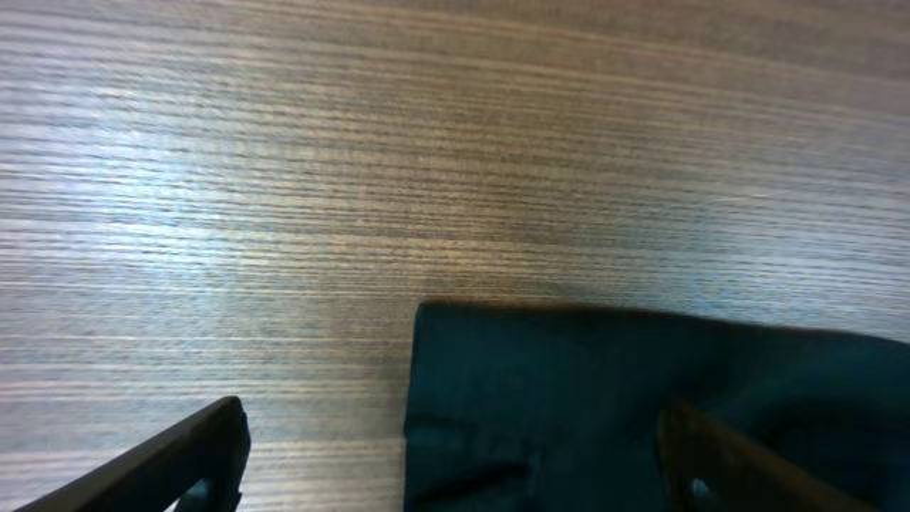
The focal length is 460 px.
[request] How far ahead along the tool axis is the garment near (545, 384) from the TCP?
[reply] About 0.056 metres.
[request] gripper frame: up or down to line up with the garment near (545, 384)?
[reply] Down.
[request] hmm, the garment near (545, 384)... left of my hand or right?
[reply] Right.
